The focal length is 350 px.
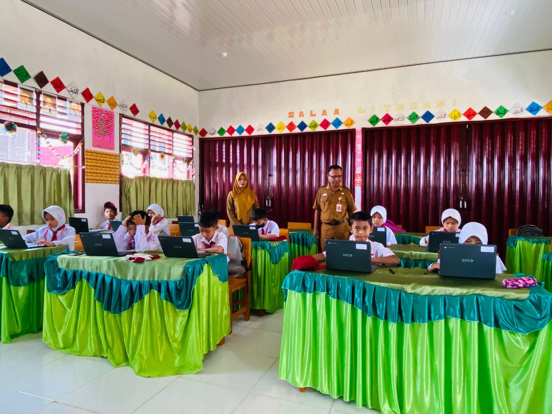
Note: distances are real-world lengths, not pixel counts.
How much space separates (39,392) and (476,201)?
6.29 meters

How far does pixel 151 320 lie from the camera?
96.8 inches

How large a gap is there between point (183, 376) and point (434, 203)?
518 cm

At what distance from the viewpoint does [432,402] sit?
6.12 ft

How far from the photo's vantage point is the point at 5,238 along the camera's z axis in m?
3.19

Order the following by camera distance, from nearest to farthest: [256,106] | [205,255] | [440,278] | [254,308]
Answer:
[440,278]
[205,255]
[254,308]
[256,106]

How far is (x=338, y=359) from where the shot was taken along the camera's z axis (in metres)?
2.09

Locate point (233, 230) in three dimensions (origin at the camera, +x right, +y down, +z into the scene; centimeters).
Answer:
(-49, 27, 405)

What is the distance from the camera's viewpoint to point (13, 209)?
4.13 metres

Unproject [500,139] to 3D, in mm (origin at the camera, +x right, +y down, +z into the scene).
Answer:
(3700, -1108, 5766)

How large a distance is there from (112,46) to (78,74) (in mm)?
863

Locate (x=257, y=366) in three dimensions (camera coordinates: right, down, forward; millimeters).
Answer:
(-139, 1197, 2625)

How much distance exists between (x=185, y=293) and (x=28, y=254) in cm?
168

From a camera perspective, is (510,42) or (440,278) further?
(510,42)

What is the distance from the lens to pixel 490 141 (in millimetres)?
5828

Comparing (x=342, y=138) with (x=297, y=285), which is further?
(x=342, y=138)

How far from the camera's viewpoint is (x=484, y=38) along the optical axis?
5109mm

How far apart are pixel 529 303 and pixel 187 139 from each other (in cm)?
683

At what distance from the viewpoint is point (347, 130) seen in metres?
6.54

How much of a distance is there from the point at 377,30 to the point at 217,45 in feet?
7.89

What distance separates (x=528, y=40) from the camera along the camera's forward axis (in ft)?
17.0

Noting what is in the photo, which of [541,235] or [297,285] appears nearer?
[297,285]

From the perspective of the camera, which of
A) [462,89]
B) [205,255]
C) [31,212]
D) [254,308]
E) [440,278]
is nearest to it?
[440,278]
